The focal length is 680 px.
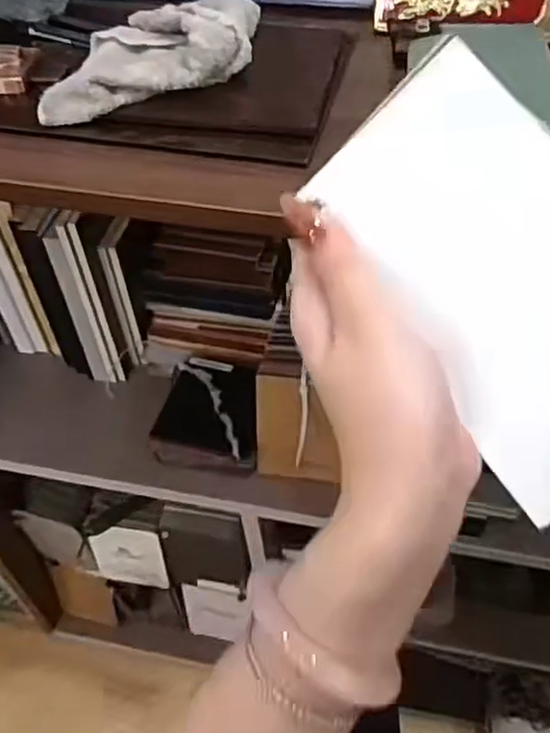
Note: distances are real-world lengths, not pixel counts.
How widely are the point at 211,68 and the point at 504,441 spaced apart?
1.044ft

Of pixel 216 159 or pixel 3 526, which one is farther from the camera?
pixel 3 526

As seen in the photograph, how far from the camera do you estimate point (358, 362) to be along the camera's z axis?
22.9 cm

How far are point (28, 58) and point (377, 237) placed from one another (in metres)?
0.365

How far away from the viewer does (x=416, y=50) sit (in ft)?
1.503

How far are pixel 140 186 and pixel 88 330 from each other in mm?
261

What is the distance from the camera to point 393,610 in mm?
252

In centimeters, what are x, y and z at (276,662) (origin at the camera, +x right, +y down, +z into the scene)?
(0.2, 10.2, 26.4)

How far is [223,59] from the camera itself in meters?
0.434

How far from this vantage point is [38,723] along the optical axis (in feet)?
3.913

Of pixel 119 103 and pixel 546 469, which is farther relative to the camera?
pixel 119 103

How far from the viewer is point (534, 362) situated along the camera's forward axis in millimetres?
244

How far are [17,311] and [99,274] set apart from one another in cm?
14.6

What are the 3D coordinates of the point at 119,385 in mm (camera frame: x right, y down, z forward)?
(-169, 15, 773)

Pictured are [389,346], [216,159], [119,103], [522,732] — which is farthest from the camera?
[522,732]

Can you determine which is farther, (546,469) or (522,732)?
(522,732)

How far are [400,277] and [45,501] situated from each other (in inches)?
31.69

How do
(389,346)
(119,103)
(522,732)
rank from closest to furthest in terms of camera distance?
(389,346) → (119,103) → (522,732)

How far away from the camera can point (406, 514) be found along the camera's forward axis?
22.4cm

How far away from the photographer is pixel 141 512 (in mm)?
921

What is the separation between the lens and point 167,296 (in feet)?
2.415

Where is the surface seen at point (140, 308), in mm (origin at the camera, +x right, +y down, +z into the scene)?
(-145, -69, 749)

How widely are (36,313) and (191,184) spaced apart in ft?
1.106
